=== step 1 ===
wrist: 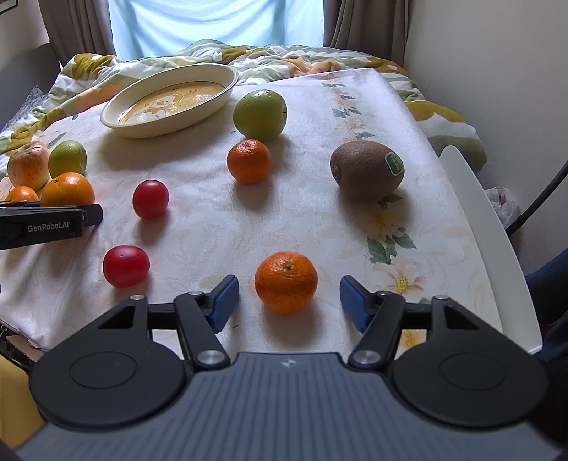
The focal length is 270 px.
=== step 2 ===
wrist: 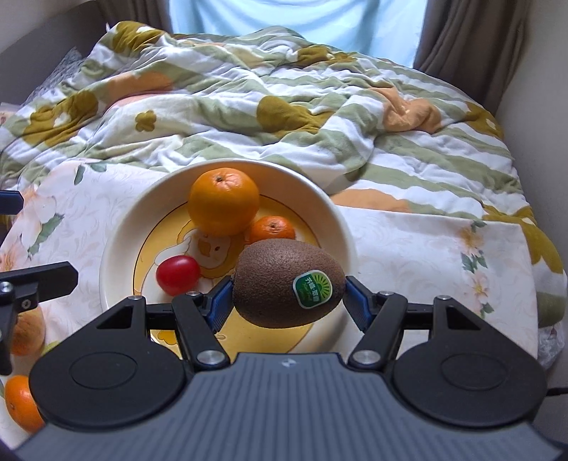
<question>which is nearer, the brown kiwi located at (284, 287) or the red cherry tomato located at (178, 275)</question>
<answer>The brown kiwi</answer>
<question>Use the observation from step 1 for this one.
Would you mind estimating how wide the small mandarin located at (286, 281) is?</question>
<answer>3.4 centimetres</answer>
